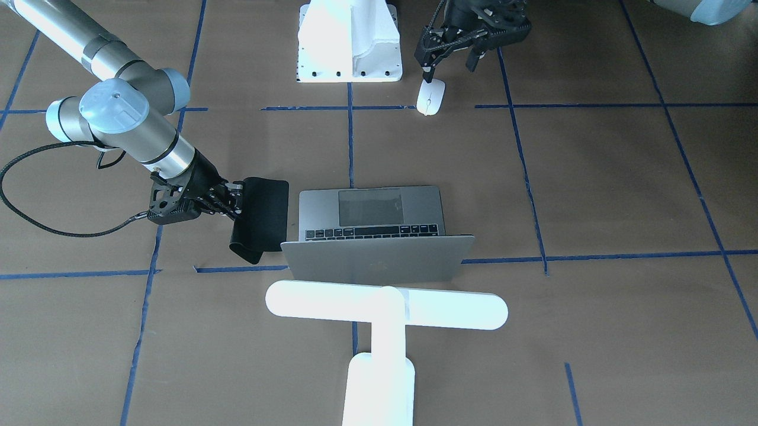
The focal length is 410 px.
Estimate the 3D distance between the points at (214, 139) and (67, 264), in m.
0.384
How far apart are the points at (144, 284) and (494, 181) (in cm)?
76.5
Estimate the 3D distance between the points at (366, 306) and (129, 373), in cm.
54.2
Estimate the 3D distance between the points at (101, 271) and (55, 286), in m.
0.083
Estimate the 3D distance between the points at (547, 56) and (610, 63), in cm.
17.2
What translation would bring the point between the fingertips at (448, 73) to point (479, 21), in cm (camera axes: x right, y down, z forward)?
2.5, -3.2, -13.2
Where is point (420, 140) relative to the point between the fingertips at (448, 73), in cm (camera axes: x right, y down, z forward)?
-2.8, 7.8, 22.8
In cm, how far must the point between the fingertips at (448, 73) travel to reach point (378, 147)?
27.1
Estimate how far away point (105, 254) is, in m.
0.817
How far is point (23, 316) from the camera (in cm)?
76.5
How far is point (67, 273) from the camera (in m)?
0.807
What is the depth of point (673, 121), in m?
1.021
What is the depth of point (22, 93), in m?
0.965
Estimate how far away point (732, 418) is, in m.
0.750
